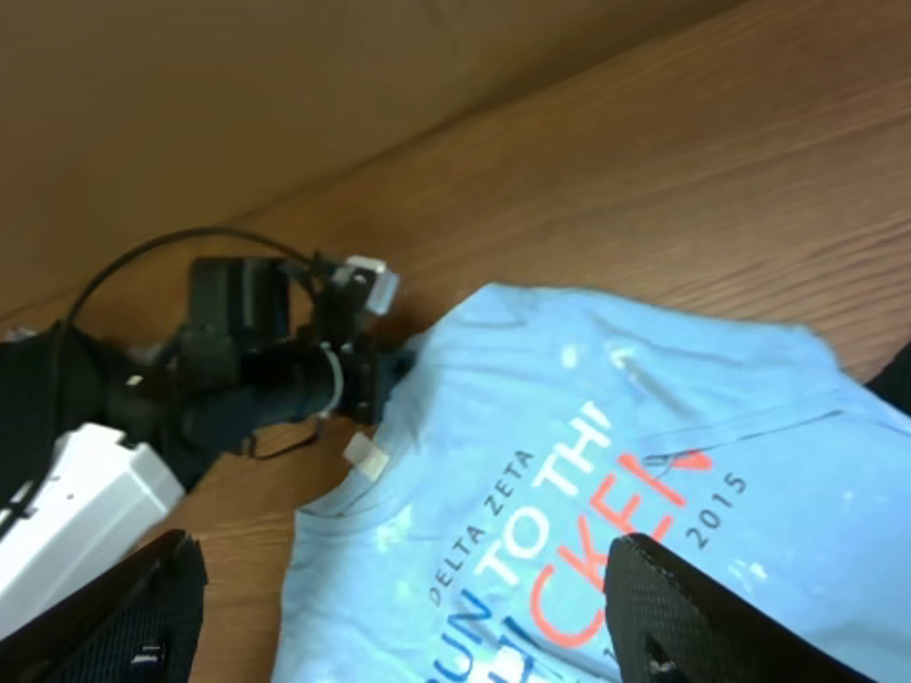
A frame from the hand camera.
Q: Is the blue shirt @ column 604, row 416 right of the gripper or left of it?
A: Right
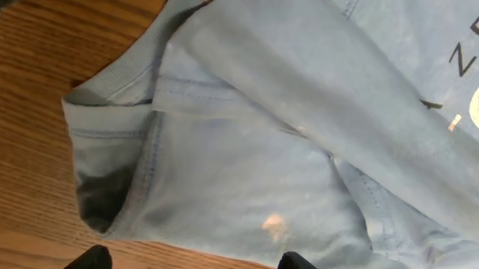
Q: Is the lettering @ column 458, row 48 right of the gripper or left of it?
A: Right
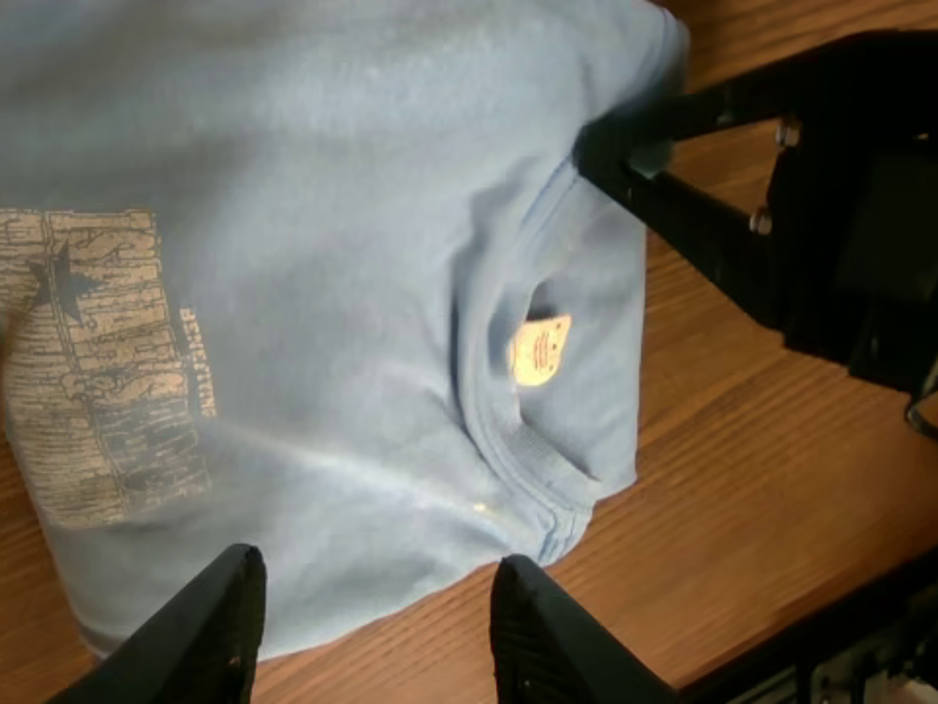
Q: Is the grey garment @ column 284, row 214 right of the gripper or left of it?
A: Left
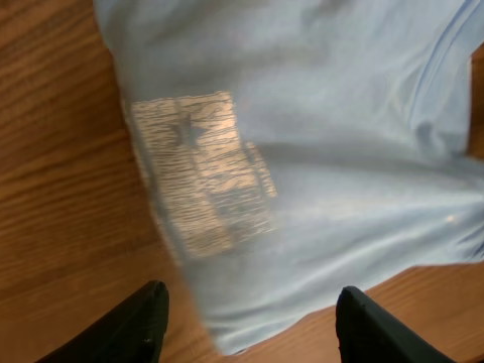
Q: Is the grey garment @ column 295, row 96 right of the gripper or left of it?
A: Right
